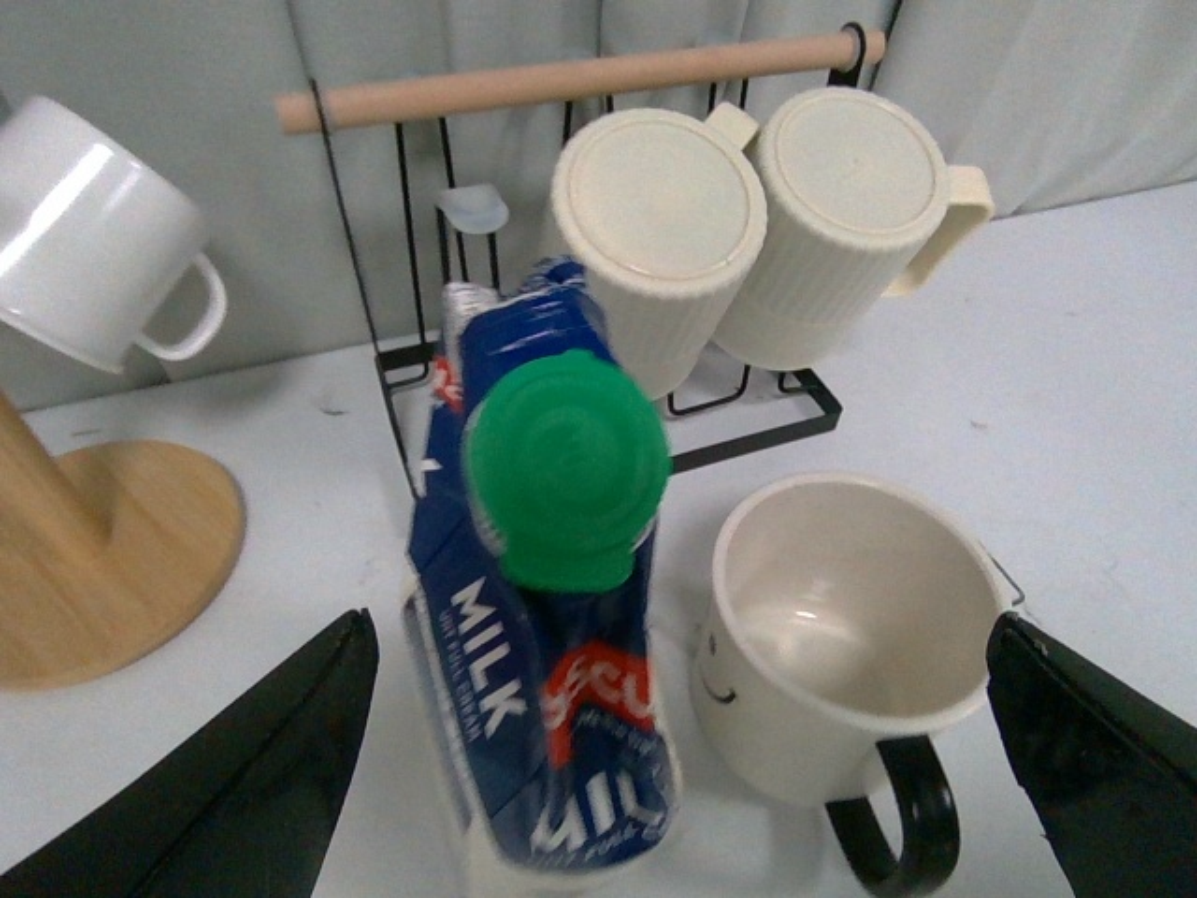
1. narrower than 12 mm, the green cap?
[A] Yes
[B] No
B
